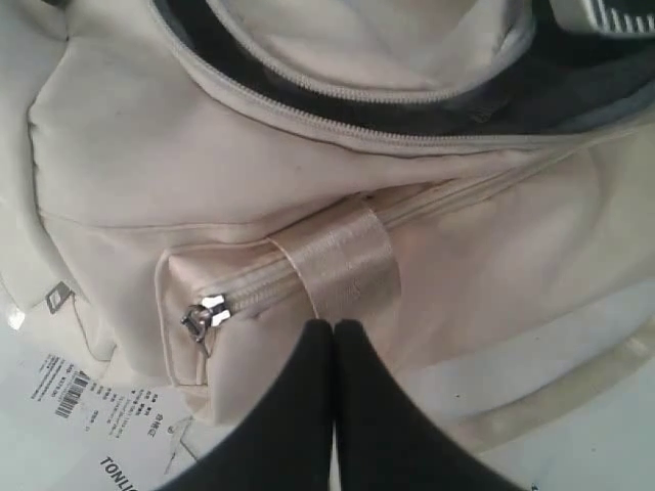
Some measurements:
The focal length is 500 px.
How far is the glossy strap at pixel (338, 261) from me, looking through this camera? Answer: Approx. 16.3 centimeters
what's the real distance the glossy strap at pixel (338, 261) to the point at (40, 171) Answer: Approx. 9.4 centimeters
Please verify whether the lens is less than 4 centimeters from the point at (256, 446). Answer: No
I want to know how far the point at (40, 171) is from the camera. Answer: Approx. 15.1 centimeters
